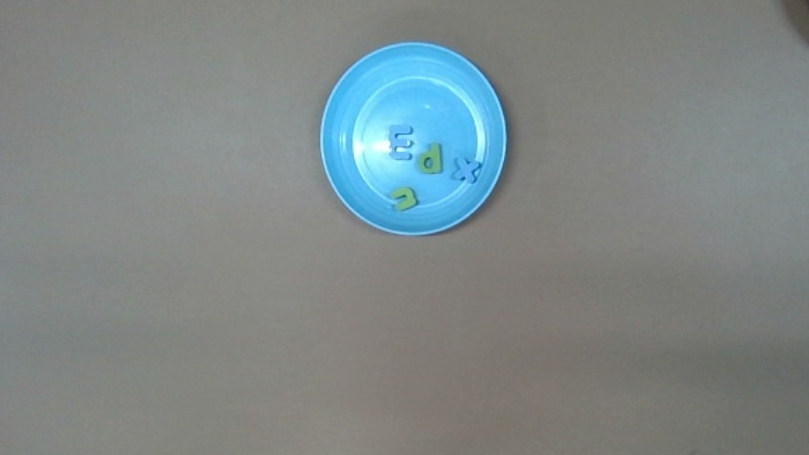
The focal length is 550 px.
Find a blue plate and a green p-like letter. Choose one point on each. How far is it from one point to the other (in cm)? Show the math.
Blue plate: at (412, 129), depth: about 59.2 cm
Green p-like letter: at (430, 159), depth: about 59.6 cm
Difference across the image: about 3.7 cm
Depth difference = 59.6 - 59.2 = 0.4 cm
Distance = sqrt(difference across the image^2 + depth difference^2) = sqrt(3.7^2 + 0.4^2) = 3.7 cm
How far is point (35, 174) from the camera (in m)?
0.638
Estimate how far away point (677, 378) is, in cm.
62.9
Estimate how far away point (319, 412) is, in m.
0.669
